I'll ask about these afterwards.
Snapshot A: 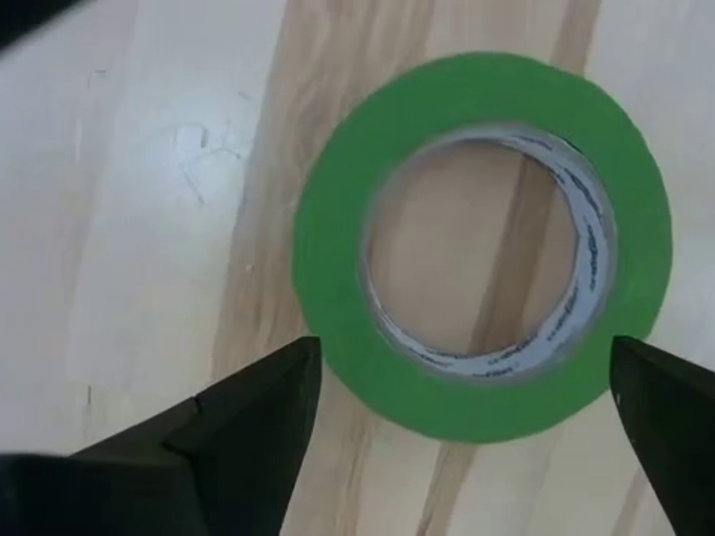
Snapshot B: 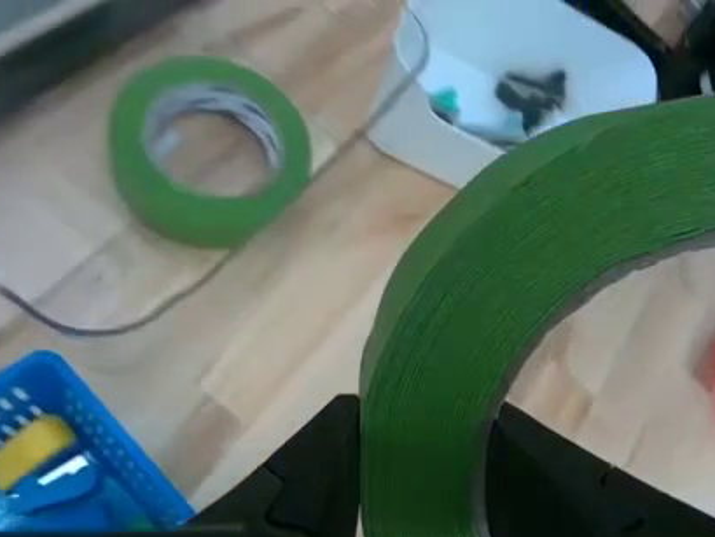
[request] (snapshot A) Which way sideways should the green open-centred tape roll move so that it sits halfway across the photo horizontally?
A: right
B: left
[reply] B
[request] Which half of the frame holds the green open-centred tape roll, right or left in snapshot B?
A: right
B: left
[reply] B
